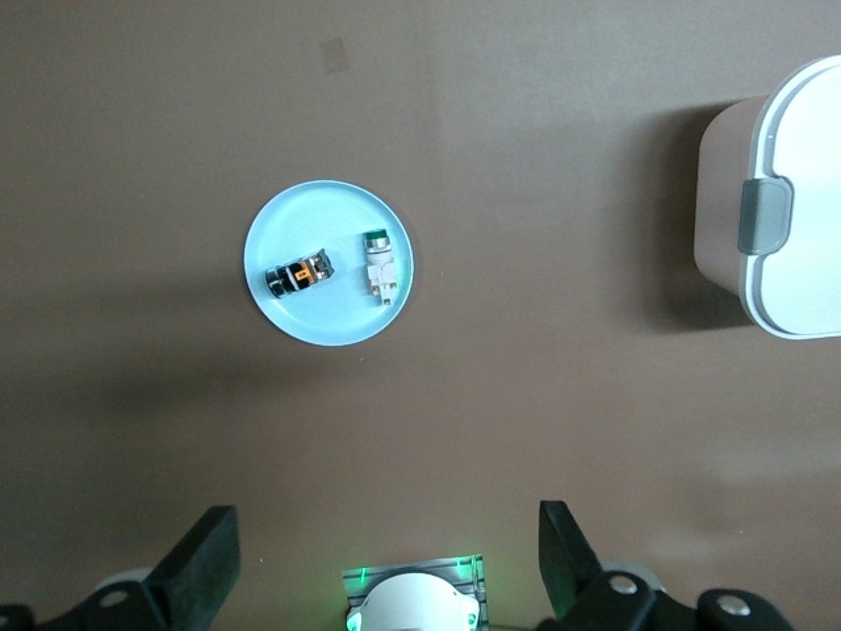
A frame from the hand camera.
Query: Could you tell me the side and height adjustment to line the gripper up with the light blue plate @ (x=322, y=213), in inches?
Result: left by 4.0, up by 5.7
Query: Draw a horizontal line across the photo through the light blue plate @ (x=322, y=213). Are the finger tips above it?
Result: no
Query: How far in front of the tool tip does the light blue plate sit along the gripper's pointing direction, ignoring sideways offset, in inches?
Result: 16.0
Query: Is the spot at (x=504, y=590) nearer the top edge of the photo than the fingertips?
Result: no
